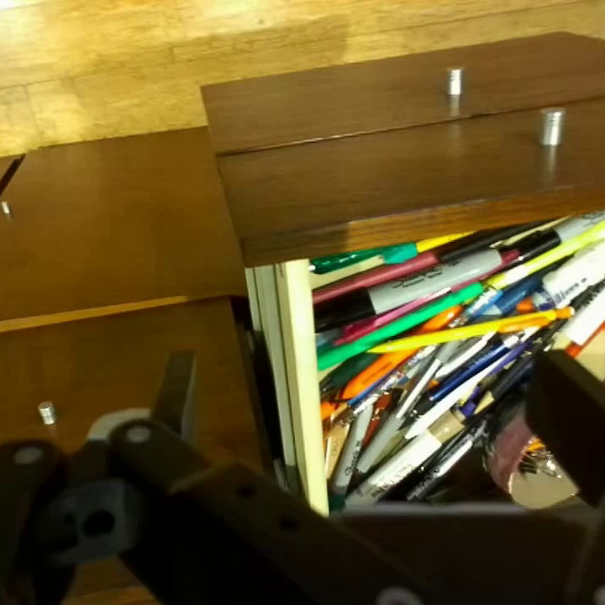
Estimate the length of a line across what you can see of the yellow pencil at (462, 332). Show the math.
Real size ≈ 14.2 cm
Endpoints: (369, 350), (571, 313)
Apparent size = sqrt((571 - 369)^2 + (350 - 313)^2) = 205 px
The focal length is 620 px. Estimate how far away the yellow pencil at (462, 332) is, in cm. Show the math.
Distance from the camera = focal length * real size / apparent size = 620 * 14.2 / 205 = 42.9 cm
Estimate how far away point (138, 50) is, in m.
1.216
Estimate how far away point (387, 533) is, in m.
0.091
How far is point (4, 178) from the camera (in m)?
1.158
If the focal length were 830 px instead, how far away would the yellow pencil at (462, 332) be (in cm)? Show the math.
Distance from the camera = focal length * real size / apparent size = 830 * 14.2 / 205 = 57.5 cm
